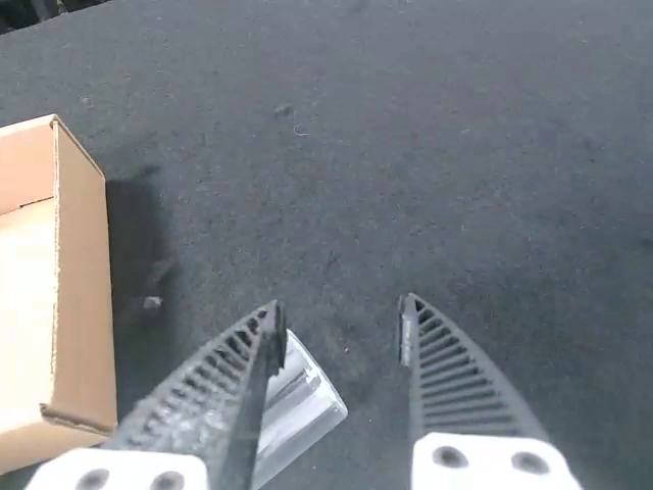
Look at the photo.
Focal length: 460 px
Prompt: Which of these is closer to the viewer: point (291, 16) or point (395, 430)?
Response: point (395, 430)

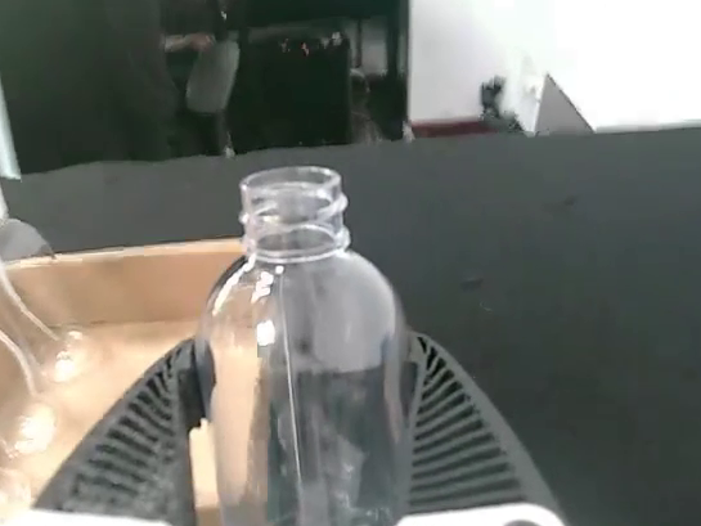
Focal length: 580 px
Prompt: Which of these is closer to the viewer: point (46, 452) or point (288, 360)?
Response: point (288, 360)

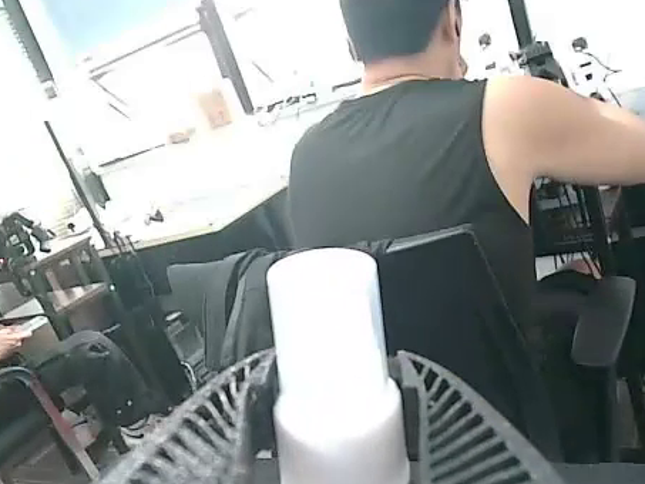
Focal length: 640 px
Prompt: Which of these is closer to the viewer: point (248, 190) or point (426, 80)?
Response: point (426, 80)

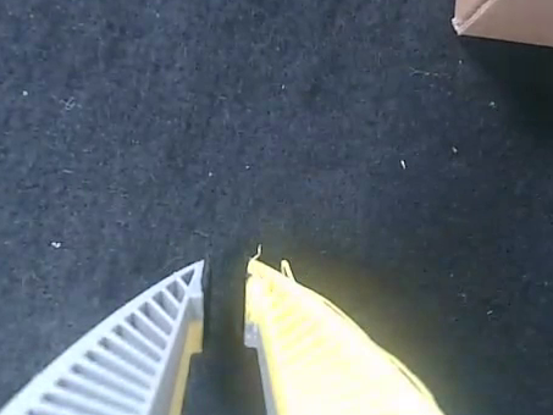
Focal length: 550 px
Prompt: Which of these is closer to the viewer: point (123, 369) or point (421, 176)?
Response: point (123, 369)

